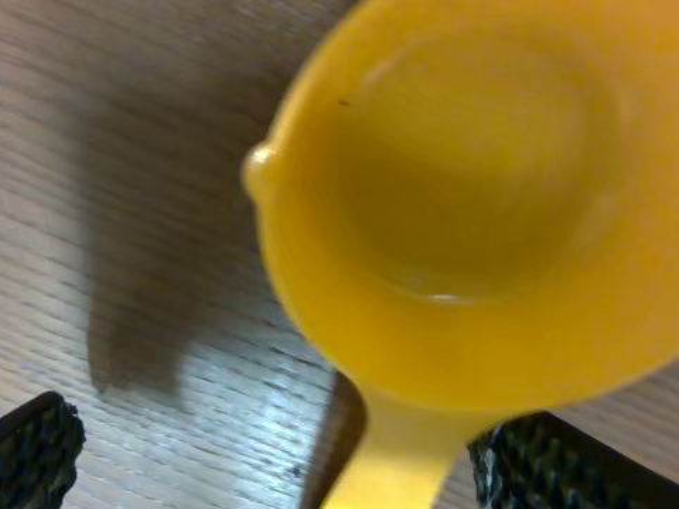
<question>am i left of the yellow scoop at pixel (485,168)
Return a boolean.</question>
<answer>True</answer>
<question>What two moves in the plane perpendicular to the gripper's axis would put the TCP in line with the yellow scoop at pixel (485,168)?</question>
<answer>Right by 1.6 inches and up by 1.9 inches</answer>
